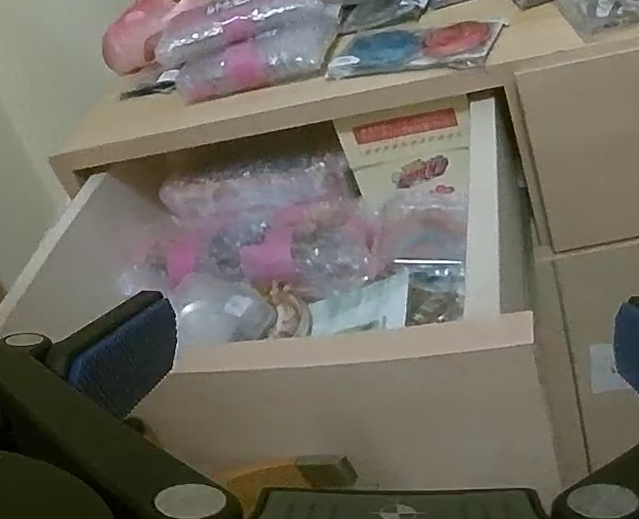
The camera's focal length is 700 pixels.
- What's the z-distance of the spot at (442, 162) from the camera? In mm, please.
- Around 534 mm.
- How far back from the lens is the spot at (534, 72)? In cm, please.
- Approximately 45.1 cm.
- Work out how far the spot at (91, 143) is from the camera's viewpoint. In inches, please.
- Its depth is about 23.9 in.
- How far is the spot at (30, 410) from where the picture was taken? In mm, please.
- The camera is 80 mm from the spot at (30, 410).
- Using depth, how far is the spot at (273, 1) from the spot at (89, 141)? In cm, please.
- About 20.8 cm.
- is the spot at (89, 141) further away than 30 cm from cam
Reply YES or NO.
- YES
